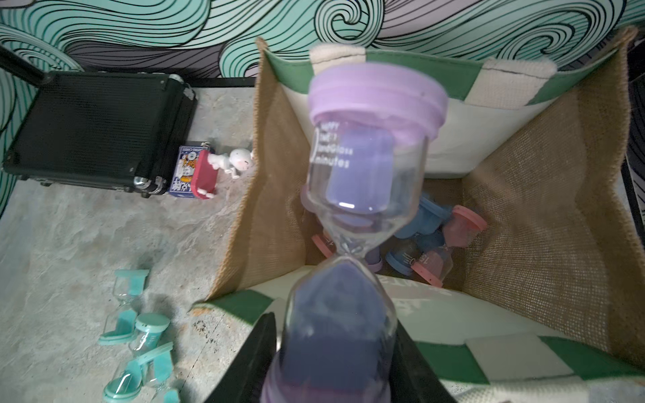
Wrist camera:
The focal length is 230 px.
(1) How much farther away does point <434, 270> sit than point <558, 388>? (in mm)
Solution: 185
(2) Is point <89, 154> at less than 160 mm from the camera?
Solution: no
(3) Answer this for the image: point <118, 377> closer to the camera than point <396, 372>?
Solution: no
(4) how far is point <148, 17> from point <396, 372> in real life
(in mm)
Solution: 597
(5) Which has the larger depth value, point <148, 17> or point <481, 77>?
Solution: point <148, 17>
